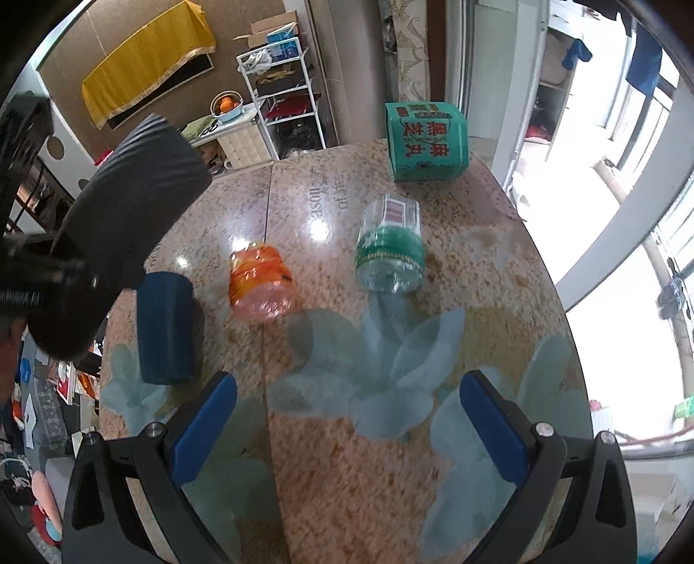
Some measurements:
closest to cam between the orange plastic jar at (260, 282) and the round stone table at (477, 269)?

The orange plastic jar.

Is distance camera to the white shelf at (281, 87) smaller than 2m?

Yes.

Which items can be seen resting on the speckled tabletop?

A green container with Chinese characters, a clear bottle with a green band, an orange container and a dark blue cylindrical object are on it.

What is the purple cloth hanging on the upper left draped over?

The cloth is yellow, not purple; it hangs over a dark panel.

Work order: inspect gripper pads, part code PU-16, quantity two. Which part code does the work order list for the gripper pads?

The part code listed is PU-16.

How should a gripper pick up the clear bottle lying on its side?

Grip gently around its middle so it doesn't roll.

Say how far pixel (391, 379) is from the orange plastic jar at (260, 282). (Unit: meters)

About 0.142m.

